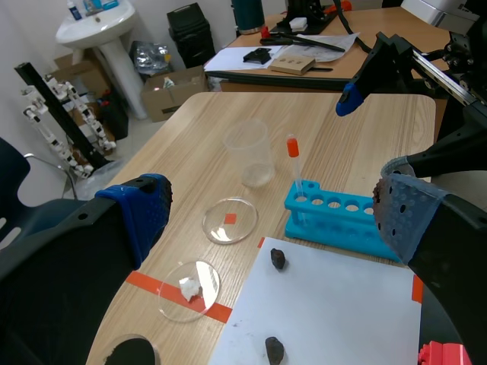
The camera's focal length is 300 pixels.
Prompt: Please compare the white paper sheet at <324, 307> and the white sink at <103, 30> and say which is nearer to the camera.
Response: white paper sheet

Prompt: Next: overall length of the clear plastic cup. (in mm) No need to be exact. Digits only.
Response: 113

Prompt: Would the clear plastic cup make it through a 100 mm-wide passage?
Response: yes

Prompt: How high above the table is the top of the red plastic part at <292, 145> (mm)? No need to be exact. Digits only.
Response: 154

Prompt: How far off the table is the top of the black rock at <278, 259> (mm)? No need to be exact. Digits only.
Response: 21

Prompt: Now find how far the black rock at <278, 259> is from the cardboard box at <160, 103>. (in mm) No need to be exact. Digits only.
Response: 2126

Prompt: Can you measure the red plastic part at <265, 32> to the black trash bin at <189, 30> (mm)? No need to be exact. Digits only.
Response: 1584

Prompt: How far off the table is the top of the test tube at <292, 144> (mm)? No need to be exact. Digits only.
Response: 155

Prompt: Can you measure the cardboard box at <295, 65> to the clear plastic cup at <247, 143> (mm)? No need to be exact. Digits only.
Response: 372

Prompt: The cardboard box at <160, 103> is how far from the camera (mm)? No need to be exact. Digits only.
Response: 2267

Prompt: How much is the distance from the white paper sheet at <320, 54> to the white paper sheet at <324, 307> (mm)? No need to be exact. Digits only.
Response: 695

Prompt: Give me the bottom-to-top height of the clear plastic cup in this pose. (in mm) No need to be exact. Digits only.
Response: 94

